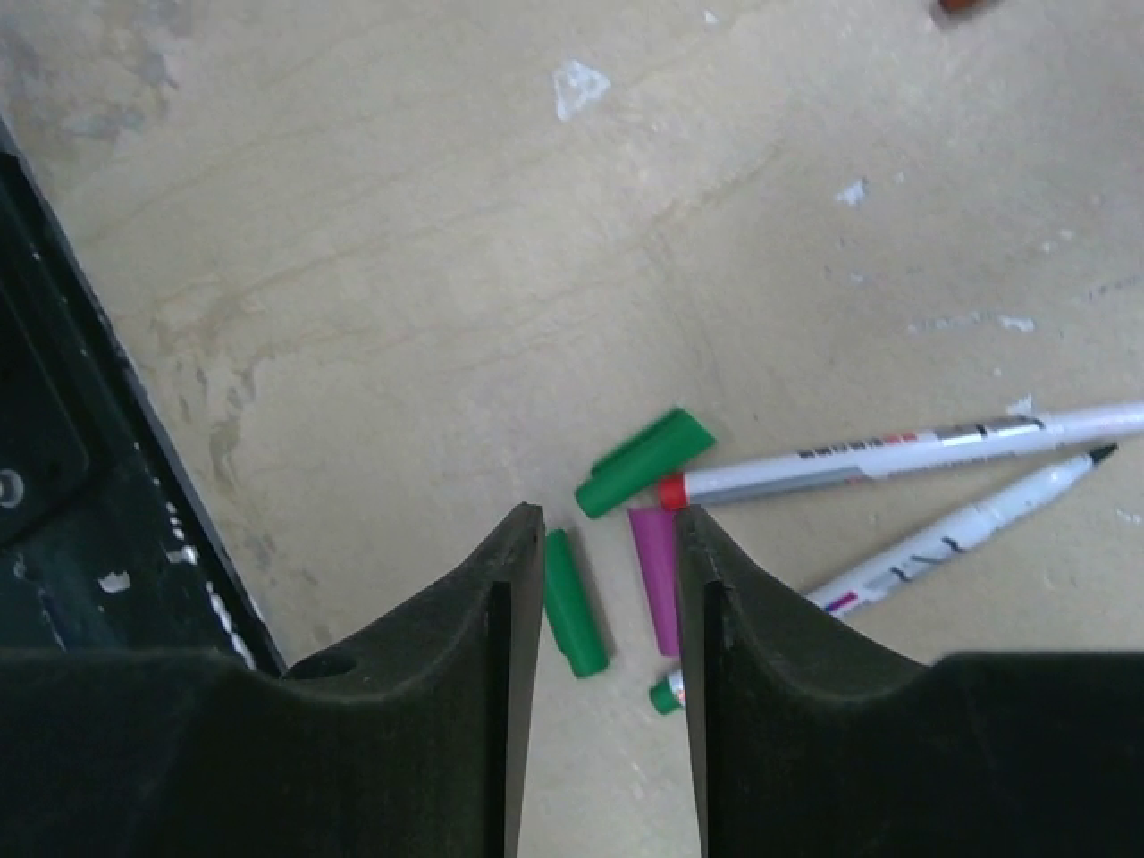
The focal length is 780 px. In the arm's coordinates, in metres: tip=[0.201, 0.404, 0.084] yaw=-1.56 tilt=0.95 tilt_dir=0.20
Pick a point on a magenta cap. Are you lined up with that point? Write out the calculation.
Magenta cap: pixel (649, 519)
Where the gripper would land if it went straight down: (673, 502)
Gap right in the picture ≈ -0.006 m
Gap up in the picture ≈ -0.004 m
Picture right, in the arm's axes = (cos(yaw), sin(yaw)) = (cos(-1.56), sin(-1.56)) = (0.011, -1.000)
Picture up, in the arm's axes = (-sin(yaw), cos(yaw)) = (1.000, 0.011)
Move = gap right × picture right + gap up × picture up = -0.006 × (0.011, -1.000) + (-0.004) × (1.000, 0.011) = (-0.004, 0.006) m
New position = tip + move = (0.201, 0.404) + (-0.004, 0.006) = (0.197, 0.410) m
Distance to move = √((-0.004)² + 0.006²) = 0.007 m
Lined up (within 0.02 m)? 0.007 < 0.02, so yes
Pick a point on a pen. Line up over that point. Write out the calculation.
Pen: pixel (882, 456)
Where the gripper would land if it went straight down: (673, 502)
Gap right in the picture ≈ 0.056 m
Gap up in the picture ≈ 0.012 m
Picture right, in the arm's axes = (cos(yaw), sin(yaw)) = (cos(-1.56), sin(-1.56)) = (0.011, -1.000)
Picture up, in the arm's axes = (-sin(yaw), cos(yaw)) = (1.000, 0.011)
Move = gap right × picture right + gap up × picture up = 0.056 × (0.011, -1.000) + 0.012 × (1.000, 0.011) = (0.013, -0.056) m
New position = tip + move = (0.201, 0.404) + (0.013, -0.056) = (0.214, 0.348) m
Distance to move = √(0.013² + (-0.056)²) = 0.057 m
Already lined up (within 0.02 m)? 0.057 ≥ 0.02, so no
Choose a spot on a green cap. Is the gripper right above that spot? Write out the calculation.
Green cap: pixel (676, 438)
Where the gripper would land if it went straight down: (673, 502)
Gap right in the picture ≈ 0.002 m
Gap up in the picture ≈ 0.018 m
Picture right, in the arm's axes = (cos(yaw), sin(yaw)) = (cos(-1.56), sin(-1.56)) = (0.011, -1.000)
Picture up, in the arm's axes = (-sin(yaw), cos(yaw)) = (1.000, 0.011)
Move = gap right × picture right + gap up × picture up = 0.002 × (0.011, -1.000) + 0.018 × (1.000, 0.011) = (0.018, -0.002) m
New position = tip + move = (0.201, 0.404) + (0.018, -0.002) = (0.219, 0.402) m
Distance to move = √(0.018² + (-0.002)²) = 0.018 m
Lined up (within 0.02 m)? 0.018 < 0.02, so yes
